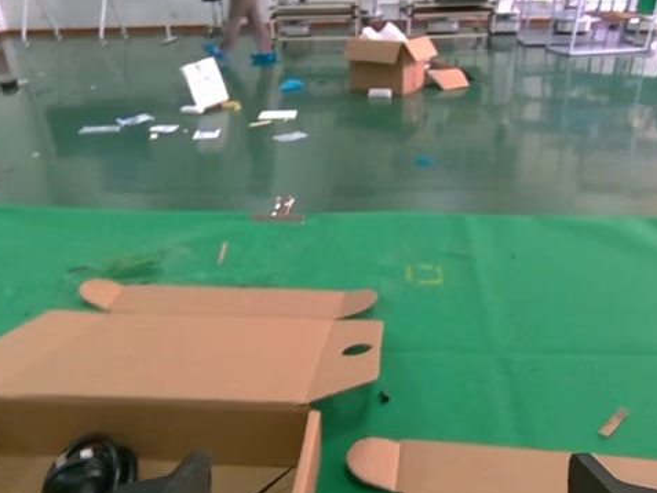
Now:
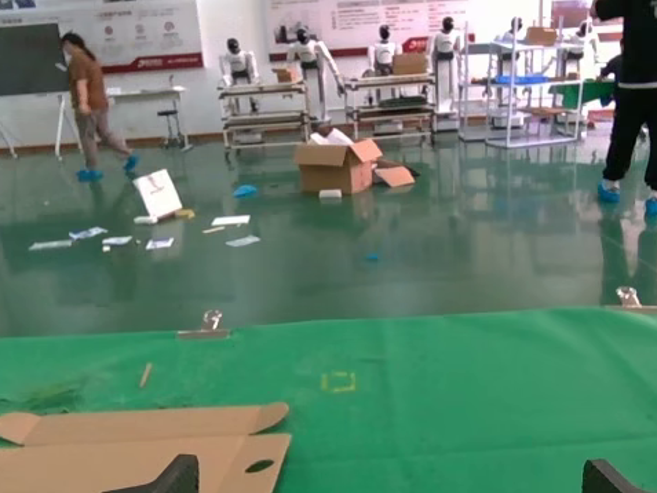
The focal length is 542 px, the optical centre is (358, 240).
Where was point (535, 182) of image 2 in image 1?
[593, 94]
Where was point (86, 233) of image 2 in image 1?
[133, 119]
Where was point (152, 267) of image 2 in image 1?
[197, 158]
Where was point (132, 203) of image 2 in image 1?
[178, 92]
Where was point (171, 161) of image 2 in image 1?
[215, 51]
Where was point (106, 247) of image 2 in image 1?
[154, 134]
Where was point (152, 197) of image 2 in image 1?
[199, 86]
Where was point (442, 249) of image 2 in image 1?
[494, 158]
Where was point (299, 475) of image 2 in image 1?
[393, 362]
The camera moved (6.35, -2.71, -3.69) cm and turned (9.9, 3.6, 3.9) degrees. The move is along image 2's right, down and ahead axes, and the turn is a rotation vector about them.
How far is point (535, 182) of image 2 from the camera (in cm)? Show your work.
Match in image 1: (593, 94)
Lens distortion: small
With the camera's turn undone = (593, 94) rotated by (-9.9, -3.6, -3.9) degrees = (540, 180)
Disparity in x = 540 - 535 = 5 px, too small to triangulate
Depth ~ 466.0 cm
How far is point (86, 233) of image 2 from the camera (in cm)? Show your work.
Match in image 1: (133, 119)
Lens distortion: small
With the camera's turn undone = (133, 119) rotated by (-9.9, -3.6, -3.9) degrees = (93, 229)
Disparity in x = 93 - 86 = 7 px, too small to triangulate
Depth ~ 385.2 cm
